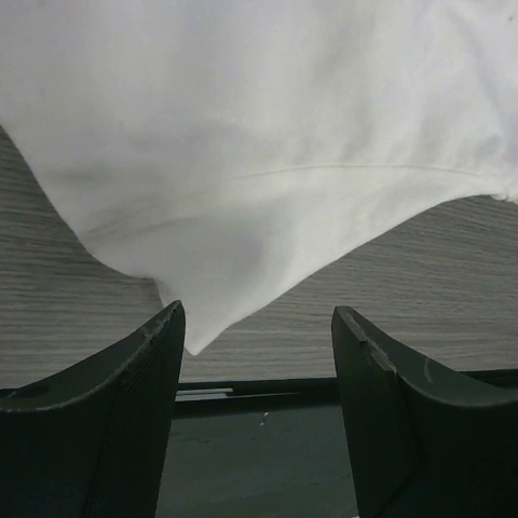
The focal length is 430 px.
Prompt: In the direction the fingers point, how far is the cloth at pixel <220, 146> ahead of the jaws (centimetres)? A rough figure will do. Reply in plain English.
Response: Only counting the approach direction, the cloth at pixel <220, 146> is forward of the fingertip plane by 6 centimetres.

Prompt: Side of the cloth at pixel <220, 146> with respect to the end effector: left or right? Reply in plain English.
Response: The cloth at pixel <220, 146> is positioned to the gripper's left.

